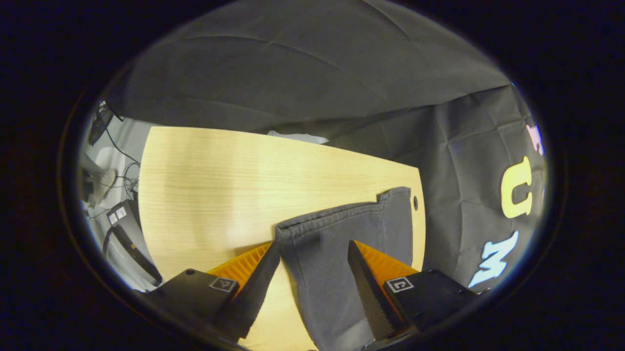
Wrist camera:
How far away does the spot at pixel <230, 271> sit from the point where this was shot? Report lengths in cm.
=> Estimated at 8 cm.
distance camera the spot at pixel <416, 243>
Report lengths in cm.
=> Approximately 52 cm.
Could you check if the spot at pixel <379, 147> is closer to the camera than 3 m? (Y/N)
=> Y
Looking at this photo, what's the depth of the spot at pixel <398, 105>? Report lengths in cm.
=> Estimated at 79 cm.
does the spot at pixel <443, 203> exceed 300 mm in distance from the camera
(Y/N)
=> Y
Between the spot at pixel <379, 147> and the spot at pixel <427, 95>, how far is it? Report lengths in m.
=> The distance is about 0.59 m.
